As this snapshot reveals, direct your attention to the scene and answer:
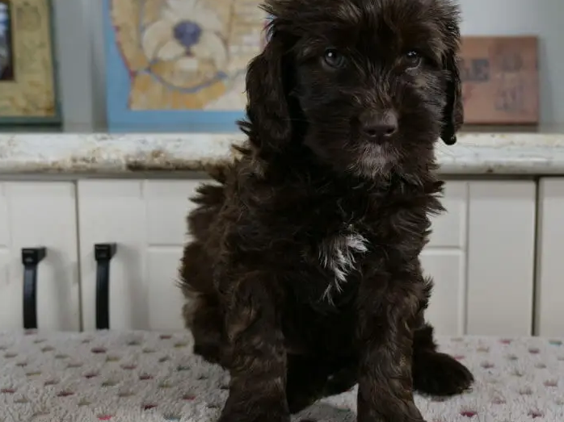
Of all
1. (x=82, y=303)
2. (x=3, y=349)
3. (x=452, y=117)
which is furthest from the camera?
(x=82, y=303)

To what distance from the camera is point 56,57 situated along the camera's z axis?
6.11 feet

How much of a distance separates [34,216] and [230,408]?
2.76 feet

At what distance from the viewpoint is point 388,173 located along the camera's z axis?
33.0 inches

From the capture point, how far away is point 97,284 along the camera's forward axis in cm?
150

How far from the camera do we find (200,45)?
6.04 feet

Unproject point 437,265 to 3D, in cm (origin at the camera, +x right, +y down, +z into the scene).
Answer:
(34, 12, 150)

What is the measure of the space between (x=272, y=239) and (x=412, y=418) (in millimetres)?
288

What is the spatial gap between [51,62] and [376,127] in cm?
131

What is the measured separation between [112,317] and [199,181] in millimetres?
372

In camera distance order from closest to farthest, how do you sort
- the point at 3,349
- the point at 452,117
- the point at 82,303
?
1. the point at 452,117
2. the point at 3,349
3. the point at 82,303

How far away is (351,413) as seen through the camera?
3.19 feet

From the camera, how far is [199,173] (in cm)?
151

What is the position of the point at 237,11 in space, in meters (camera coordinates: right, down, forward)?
(-0.12, -0.53, 1.83)

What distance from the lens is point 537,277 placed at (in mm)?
1468

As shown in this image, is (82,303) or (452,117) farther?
(82,303)

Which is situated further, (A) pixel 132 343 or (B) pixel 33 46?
(B) pixel 33 46

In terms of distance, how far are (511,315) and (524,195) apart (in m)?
0.27

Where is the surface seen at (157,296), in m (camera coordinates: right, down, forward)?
(-0.28, 0.19, 1.57)

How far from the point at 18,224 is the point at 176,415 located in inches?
30.5

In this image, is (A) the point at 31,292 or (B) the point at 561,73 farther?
(B) the point at 561,73

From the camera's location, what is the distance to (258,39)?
1833mm

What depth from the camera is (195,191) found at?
1.50 metres
